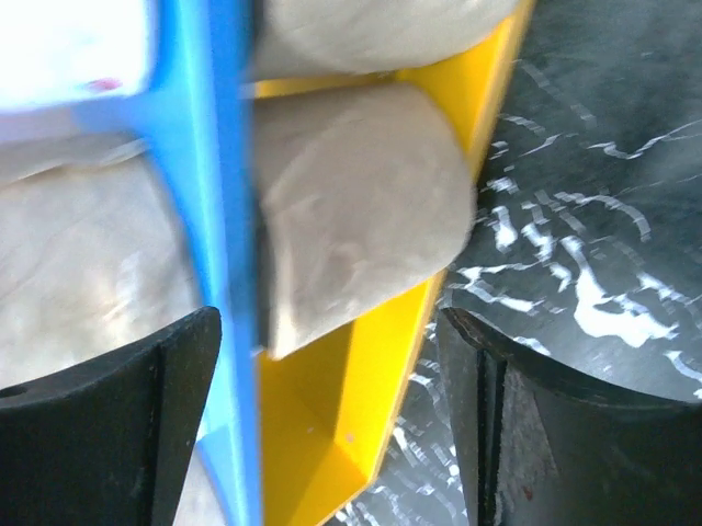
From the camera, how far is the spot at pixel (88, 406)?
a. 7.2 cm
b. 14.4 cm
c. 28.8 cm
d. 3.6 cm
Answer: a
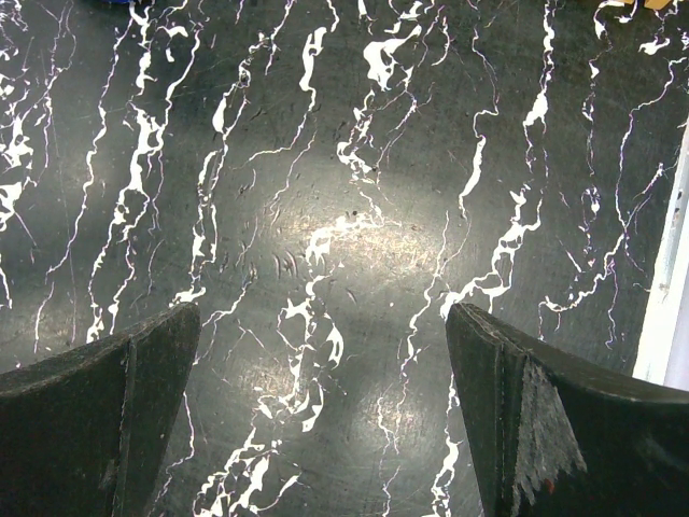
From the camera, how far is the spot at pixel (236, 349)?
a. 57.6 cm
b. 31.3 cm
Answer: b
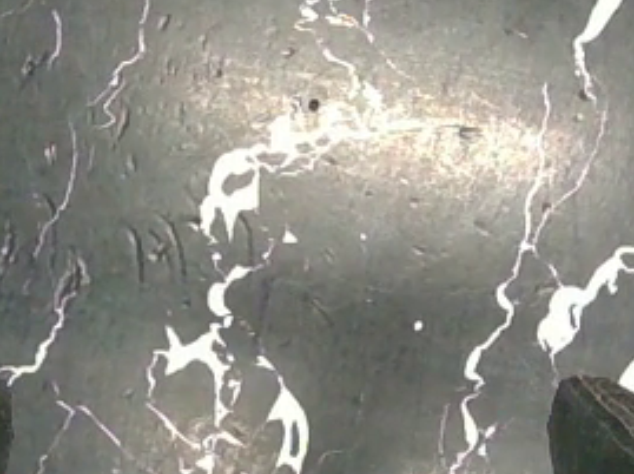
From the camera, how far is the spot at pixel (359, 149)?
a. 28.0 cm
b. 44.8 cm
Answer: a
